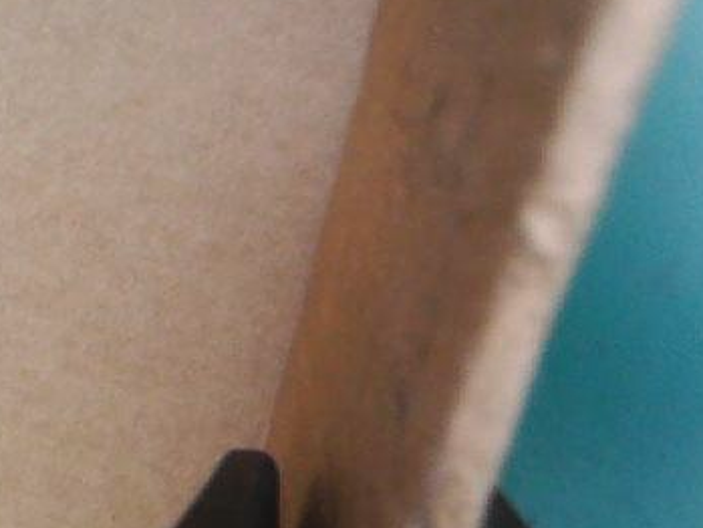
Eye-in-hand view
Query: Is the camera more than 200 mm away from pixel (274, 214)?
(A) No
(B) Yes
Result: (A) No
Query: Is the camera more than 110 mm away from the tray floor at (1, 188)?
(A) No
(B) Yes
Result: (B) Yes
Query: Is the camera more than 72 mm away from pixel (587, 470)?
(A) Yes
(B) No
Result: (A) Yes
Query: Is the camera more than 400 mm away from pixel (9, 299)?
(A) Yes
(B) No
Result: (B) No
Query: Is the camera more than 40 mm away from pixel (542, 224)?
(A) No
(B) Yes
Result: (B) Yes
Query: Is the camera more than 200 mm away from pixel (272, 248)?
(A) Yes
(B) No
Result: (B) No
